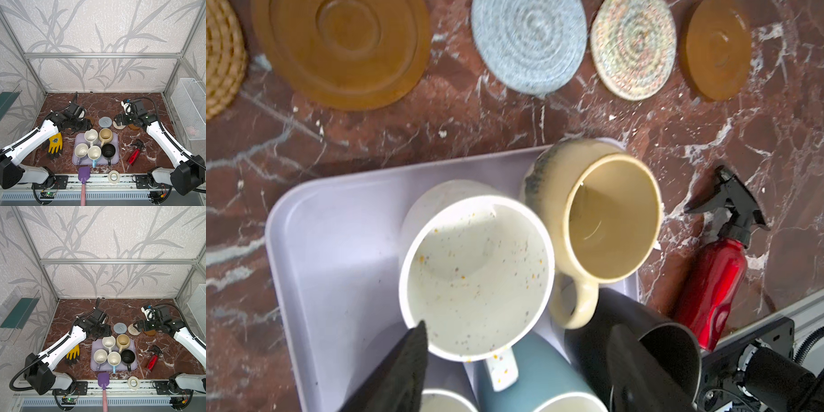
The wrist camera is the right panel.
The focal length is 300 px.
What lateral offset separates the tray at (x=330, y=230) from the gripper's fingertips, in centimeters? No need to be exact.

14 cm to the left

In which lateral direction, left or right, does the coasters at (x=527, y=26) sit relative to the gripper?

right

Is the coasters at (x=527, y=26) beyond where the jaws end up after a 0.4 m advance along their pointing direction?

no

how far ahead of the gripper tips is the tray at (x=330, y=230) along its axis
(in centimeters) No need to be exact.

12 cm

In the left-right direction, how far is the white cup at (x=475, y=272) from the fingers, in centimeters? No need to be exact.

3 cm to the left

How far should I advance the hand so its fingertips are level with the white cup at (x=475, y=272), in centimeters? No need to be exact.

14 cm

